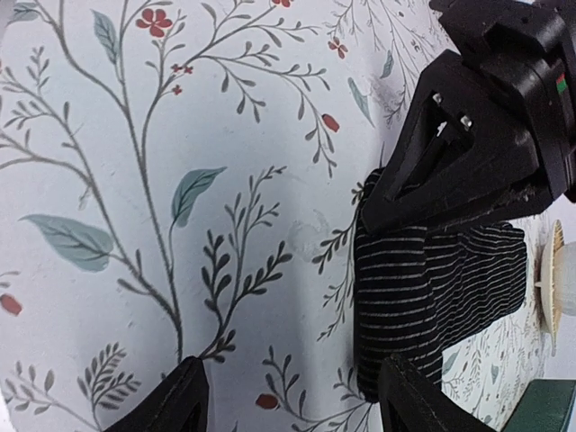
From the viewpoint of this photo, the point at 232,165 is 0.117 meters away.
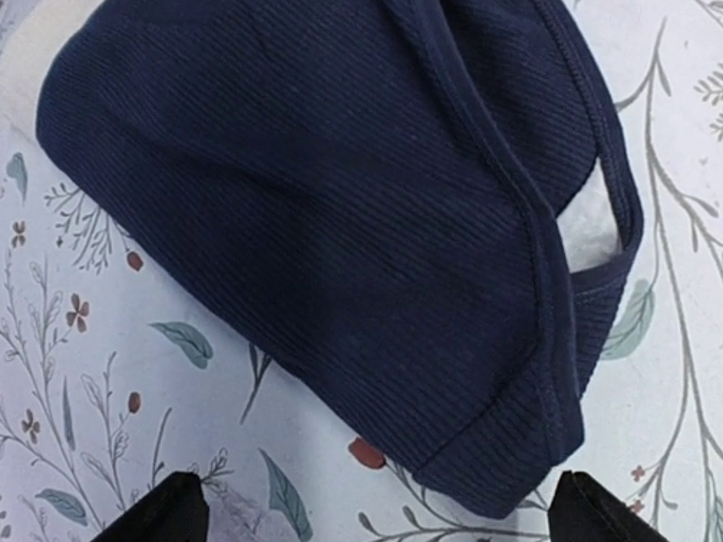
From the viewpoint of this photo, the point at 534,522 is 0.118 meters away.
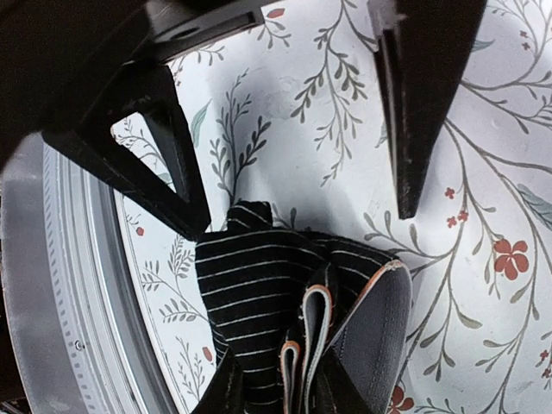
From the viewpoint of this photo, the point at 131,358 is 0.178 meters away.
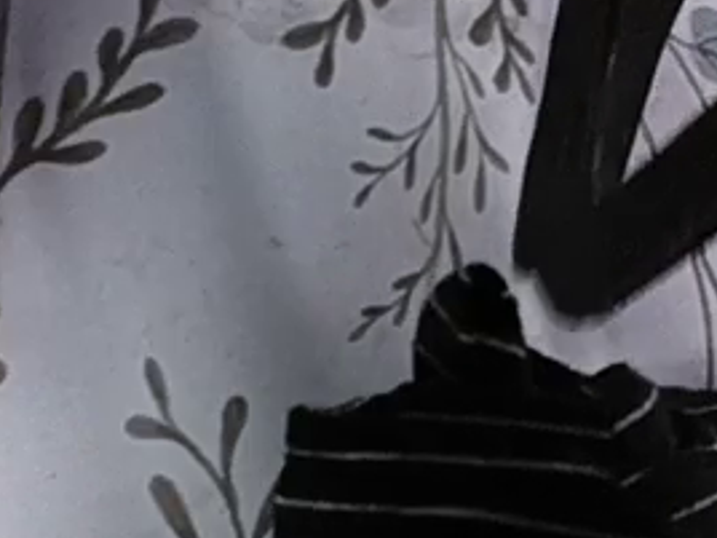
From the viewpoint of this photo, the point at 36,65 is 0.094 meters away.
